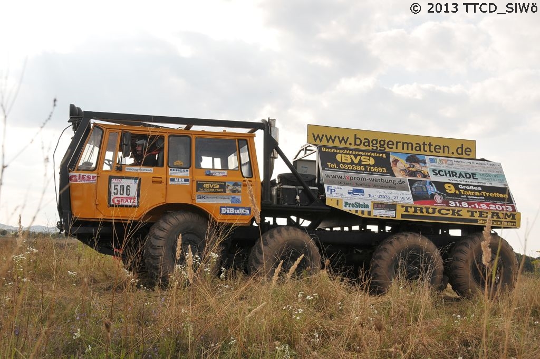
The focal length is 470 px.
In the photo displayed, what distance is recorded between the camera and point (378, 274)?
8086mm

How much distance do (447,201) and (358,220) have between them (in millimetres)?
1722

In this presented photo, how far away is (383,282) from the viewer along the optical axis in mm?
8062

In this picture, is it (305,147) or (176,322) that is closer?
(176,322)

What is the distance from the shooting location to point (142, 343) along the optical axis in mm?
3232

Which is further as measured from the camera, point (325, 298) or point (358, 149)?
point (358, 149)

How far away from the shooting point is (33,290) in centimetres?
577

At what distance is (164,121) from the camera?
751 cm

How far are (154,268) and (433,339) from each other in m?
4.07

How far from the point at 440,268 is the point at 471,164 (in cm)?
228

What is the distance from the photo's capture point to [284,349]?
153 inches

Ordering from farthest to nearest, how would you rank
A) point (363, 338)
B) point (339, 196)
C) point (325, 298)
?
point (339, 196) → point (325, 298) → point (363, 338)

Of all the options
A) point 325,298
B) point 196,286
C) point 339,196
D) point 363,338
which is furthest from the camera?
point 339,196

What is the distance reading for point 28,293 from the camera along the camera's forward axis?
5.50 metres

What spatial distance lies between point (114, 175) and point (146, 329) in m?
3.39

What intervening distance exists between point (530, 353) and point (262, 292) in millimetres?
2551

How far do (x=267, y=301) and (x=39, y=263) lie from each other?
15.6ft

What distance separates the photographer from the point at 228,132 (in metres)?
7.70

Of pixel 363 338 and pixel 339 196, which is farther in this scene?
pixel 339 196

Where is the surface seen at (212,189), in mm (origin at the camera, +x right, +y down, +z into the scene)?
(-904, 161, 7359)

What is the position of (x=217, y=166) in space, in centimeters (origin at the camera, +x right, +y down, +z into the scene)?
(-85, -21, 751)

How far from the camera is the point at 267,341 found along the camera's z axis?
398cm

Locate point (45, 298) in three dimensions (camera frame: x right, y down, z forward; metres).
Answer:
(-2.64, 1.40, 5.52)
